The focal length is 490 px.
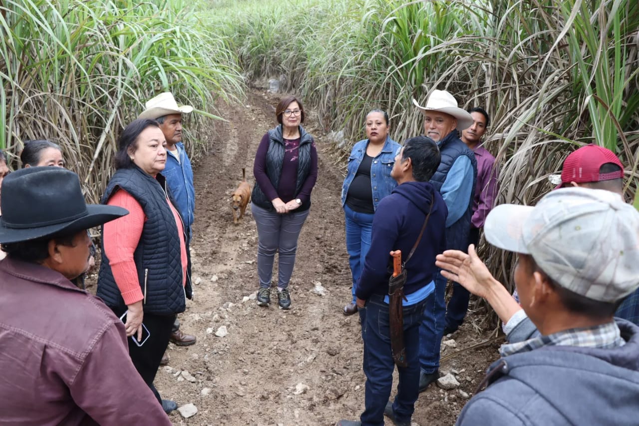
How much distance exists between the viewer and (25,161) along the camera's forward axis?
2.73 metres

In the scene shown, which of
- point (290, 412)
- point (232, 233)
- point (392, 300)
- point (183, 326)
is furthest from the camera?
point (232, 233)

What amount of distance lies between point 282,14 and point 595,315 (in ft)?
37.9

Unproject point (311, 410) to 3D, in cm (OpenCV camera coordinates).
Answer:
(-5, 127, 315)

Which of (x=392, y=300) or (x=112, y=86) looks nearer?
(x=392, y=300)

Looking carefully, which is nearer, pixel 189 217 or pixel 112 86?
pixel 189 217

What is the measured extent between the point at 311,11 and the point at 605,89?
896 cm

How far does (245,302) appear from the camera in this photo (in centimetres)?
437

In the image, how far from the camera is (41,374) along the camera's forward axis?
1344 mm

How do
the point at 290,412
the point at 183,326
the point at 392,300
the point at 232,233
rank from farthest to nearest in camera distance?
1. the point at 232,233
2. the point at 183,326
3. the point at 290,412
4. the point at 392,300

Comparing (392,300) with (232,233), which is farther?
(232,233)

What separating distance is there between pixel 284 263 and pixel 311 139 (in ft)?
3.57

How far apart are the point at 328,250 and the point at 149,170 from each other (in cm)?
310

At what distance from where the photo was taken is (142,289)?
2.46m

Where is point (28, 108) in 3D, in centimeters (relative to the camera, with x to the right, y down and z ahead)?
(-216, -77, 362)

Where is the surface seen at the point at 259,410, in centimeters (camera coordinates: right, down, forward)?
(-38, 127, 313)

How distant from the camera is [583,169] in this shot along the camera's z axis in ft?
7.11

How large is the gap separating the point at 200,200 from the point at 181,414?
3.80 meters

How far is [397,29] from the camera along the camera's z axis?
511cm

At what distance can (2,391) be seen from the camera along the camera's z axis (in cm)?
135

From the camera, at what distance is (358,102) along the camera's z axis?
6.02 meters

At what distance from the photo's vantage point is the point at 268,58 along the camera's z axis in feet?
37.8

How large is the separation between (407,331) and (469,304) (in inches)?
66.6
